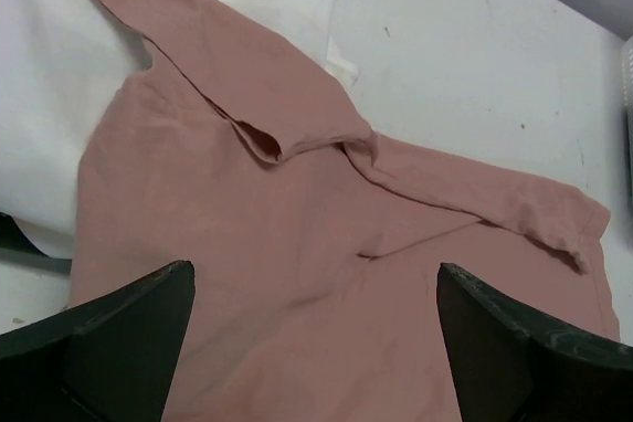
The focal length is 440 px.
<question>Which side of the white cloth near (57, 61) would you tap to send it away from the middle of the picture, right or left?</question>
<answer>Right</answer>
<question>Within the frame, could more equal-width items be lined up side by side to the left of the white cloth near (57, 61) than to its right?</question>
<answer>No</answer>
